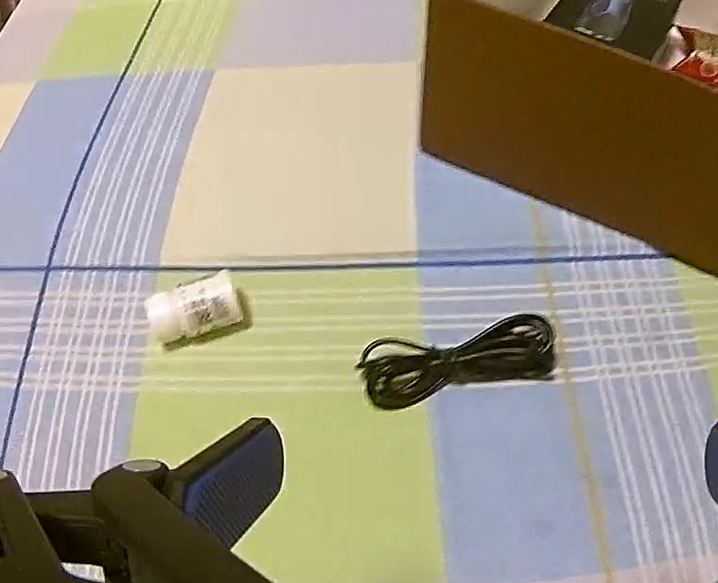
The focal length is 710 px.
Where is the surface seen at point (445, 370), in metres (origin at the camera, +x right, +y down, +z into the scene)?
(0.041, 0.038, 0.335)

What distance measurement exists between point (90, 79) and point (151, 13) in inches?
3.32

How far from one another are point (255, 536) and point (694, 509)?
20.2 centimetres

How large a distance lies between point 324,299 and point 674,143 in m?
0.197

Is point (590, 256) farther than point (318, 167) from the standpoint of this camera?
No

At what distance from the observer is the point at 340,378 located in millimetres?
347

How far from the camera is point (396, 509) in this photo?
1.005ft

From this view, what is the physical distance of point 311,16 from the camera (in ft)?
1.696

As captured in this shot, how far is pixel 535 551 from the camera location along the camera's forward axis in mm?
290

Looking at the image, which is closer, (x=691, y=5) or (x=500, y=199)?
(x=500, y=199)

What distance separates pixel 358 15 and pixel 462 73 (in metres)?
0.191

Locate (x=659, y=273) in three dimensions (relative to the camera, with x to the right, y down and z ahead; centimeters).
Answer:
(16.9, -1.0, 37.3)

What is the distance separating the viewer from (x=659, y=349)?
345 millimetres

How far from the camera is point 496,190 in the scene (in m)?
0.411

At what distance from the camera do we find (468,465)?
1.039 feet

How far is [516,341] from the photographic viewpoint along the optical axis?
1.091ft

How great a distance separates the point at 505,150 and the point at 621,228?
0.266 feet

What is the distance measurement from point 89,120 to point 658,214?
376 millimetres

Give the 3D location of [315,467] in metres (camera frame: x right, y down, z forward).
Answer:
(-0.022, 0.080, 0.320)

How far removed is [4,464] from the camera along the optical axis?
0.322m

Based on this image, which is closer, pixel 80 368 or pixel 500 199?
pixel 80 368

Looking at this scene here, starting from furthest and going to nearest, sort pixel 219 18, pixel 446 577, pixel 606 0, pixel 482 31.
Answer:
pixel 219 18, pixel 606 0, pixel 482 31, pixel 446 577

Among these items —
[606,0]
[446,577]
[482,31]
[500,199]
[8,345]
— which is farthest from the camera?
[606,0]
